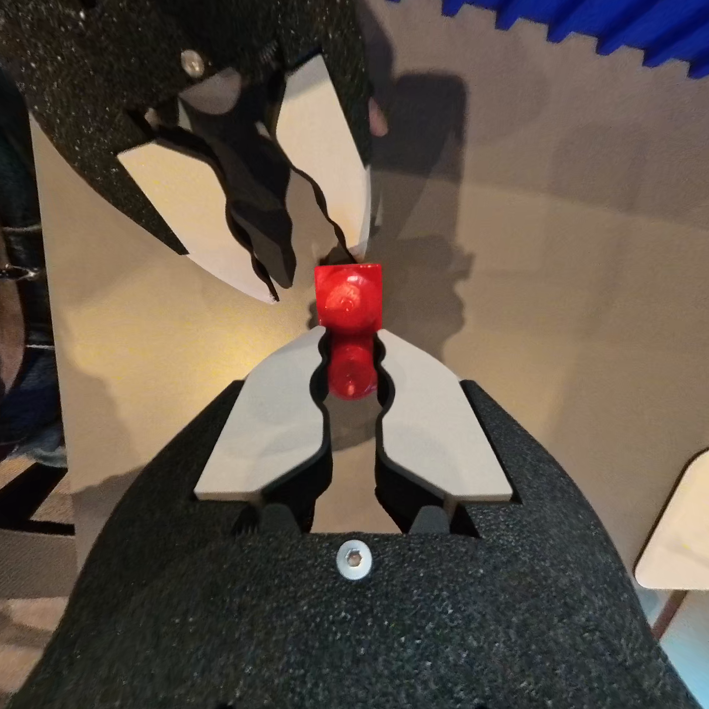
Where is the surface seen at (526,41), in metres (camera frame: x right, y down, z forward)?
(0.099, -0.181, 0.172)

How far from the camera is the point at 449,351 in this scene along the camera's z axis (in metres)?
0.221

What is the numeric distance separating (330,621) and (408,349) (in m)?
0.082

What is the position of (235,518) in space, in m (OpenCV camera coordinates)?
(-0.023, 0.032, 0.058)

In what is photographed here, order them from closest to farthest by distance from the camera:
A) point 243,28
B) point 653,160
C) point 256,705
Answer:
point 256,705
point 243,28
point 653,160

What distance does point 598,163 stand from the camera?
0.193m

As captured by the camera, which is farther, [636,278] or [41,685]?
[636,278]

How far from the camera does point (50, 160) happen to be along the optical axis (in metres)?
0.167

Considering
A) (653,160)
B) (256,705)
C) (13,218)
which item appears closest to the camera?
(256,705)

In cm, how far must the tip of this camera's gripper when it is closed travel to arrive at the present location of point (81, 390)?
19.9

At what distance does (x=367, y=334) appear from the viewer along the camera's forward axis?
0.438 feet

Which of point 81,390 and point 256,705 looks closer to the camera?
point 256,705

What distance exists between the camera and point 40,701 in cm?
3.8

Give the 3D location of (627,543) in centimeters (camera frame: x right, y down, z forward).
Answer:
(27.0, 18.7, 29.4)

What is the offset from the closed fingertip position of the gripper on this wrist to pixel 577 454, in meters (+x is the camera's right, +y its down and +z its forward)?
(0.194, 0.097, 0.115)

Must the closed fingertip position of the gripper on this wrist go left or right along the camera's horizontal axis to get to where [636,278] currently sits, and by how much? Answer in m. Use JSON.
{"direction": "right", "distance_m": 0.207}

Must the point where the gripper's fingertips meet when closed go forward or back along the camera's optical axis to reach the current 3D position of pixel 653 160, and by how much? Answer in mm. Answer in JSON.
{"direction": "forward", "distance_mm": 53}

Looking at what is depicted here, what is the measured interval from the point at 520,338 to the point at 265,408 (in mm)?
207

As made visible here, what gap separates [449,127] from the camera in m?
0.180

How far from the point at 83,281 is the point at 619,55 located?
1.159 feet

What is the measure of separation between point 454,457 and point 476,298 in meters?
0.168

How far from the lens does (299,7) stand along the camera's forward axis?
0.086 meters

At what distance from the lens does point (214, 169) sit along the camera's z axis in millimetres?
109

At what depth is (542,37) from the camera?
0.172 meters

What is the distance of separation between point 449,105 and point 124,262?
0.719ft

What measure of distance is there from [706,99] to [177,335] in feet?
1.225

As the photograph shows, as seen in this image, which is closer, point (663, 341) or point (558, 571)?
point (558, 571)
